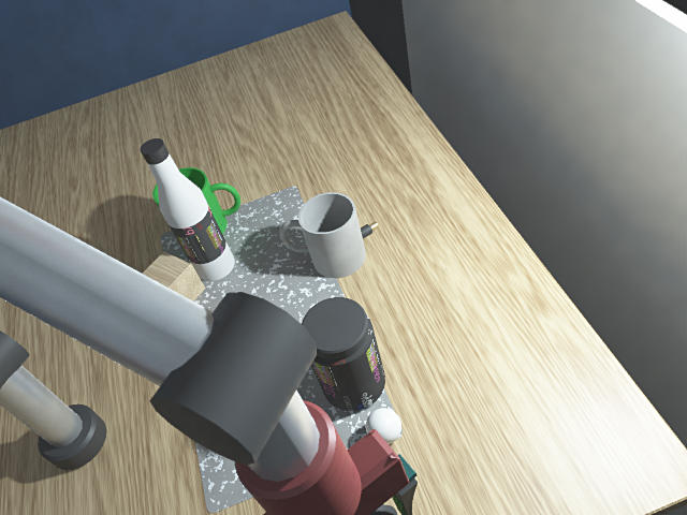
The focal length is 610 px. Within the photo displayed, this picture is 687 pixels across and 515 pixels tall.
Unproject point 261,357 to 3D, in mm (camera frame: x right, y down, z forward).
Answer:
(-37, 45, 271)

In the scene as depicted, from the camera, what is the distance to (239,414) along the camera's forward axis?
0.259 m

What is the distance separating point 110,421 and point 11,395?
6.38 inches

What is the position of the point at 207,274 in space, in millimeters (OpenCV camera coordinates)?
(-198, 24, 881)

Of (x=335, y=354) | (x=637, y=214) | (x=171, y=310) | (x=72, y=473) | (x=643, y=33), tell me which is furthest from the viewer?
(x=637, y=214)

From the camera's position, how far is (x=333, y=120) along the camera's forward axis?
3.599 feet

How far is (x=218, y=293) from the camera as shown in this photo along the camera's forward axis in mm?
876

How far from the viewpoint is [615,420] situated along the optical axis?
0.654 meters

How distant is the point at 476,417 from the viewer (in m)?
0.684

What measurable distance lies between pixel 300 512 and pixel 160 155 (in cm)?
52.2

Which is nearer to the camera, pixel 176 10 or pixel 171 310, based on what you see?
pixel 171 310

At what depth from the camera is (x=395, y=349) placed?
76.2 cm

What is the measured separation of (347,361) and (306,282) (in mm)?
245

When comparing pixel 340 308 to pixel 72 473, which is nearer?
pixel 340 308

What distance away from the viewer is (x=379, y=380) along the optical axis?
2.291 ft

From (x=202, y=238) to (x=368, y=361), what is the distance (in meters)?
0.314

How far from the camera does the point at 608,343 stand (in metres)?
1.026

